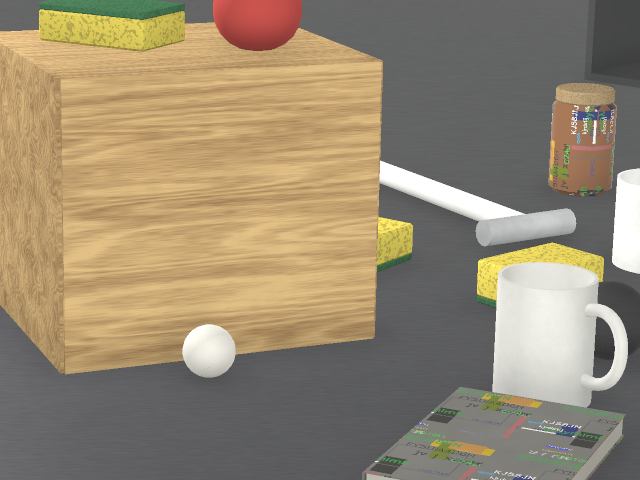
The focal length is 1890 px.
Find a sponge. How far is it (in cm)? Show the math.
Location: (113, 23)
Edges: (39, 26), (184, 26)
Span in the image = 184 - 39 = 145 px
Real span ≈ 12.5 cm
Depth = focal length * real span / span in the image = 1890 * 12.5 / 145 = 162.9 cm
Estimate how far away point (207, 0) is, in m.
3.60
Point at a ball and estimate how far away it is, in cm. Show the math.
Location: (209, 351)
Edges: (190, 332), (227, 369)
Span in the image = sqrt((227 - 190)^2 + (369 - 332)^2) = 52 px
Real span ≈ 4.2 cm
Depth = focal length * real span / span in the image = 1890 * 4.2 / 52 = 152.7 cm
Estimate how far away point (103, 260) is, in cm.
151.8
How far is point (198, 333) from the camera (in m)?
1.51
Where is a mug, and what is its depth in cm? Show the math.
Location: (552, 334)
Edges: (495, 331), (626, 337)
Span in the image = sqrt((626 - 495)^2 + (337 - 331)^2) = 131 px
Real span ≈ 10.3 cm
Depth = focal length * real span / span in the image = 1890 * 10.3 / 131 = 148.6 cm
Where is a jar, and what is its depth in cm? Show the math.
Location: (582, 139)
Edges: (579, 195), (586, 83)
Span in the image = sqrt((586 - 579)^2 + (195 - 83)^2) = 112 px
Real span ≈ 12.8 cm
Depth = focal length * real span / span in the image = 1890 * 12.8 / 112 = 216.0 cm
